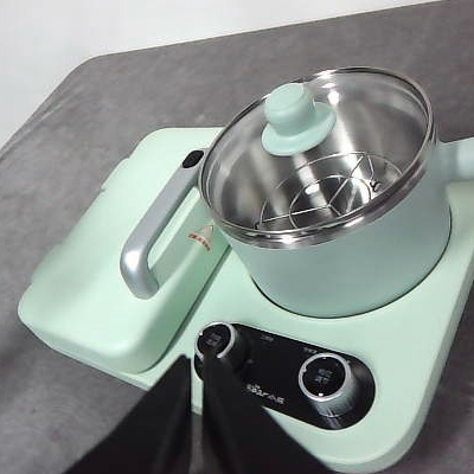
1. Where's the lid near x=328, y=151 relative to the claw, left or right?
right
2. Report the distance the lid near x=328, y=151 lies ahead of the fingertips along the gripper's heading. [centimetres] No need to be exact. Just the number.
25
